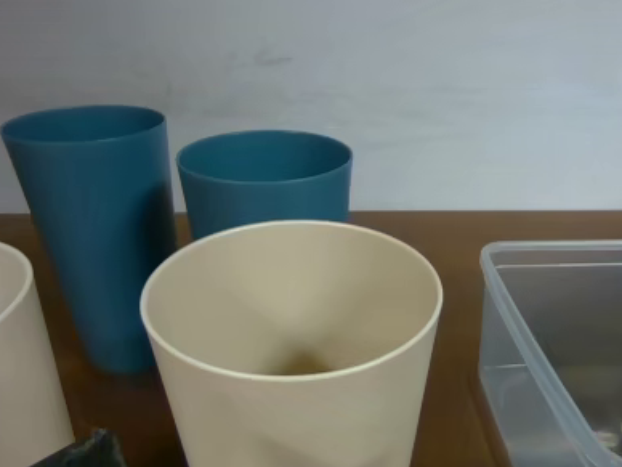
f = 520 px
[request] Would lifting the blue cup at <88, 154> straight up in the picture leave it on the right side of the image?
[reply] no
[request] If the blue cup were slid right in the camera's view with the gripper held still, would the two get closer?
[reply] yes
[request] Compared with the spot now at the image centre, does the container at <577, 292> slip out of the picture earlier or later when the camera turns right?
[reply] later
